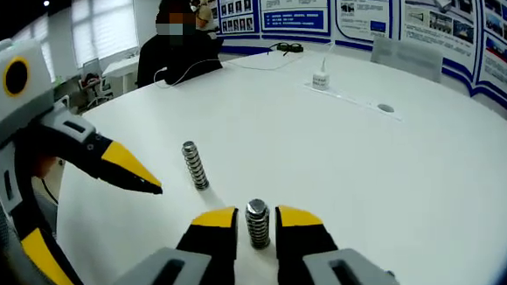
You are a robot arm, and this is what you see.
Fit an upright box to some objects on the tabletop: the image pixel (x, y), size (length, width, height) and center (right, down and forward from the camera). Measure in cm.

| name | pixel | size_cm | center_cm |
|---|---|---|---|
| metal spring | [257, 213] | [1.4, 1.2, 5.8] | [0.4, 6.4, 12.5] |

